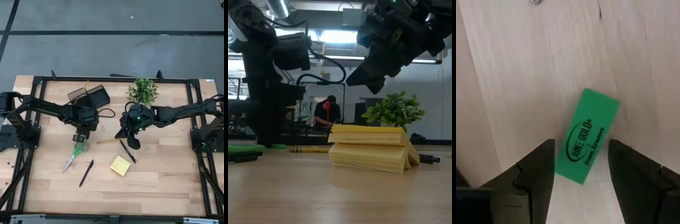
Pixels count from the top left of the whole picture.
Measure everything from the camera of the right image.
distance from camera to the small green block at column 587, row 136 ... 10 cm
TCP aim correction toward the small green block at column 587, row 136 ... right by 0 cm; up by 1 cm
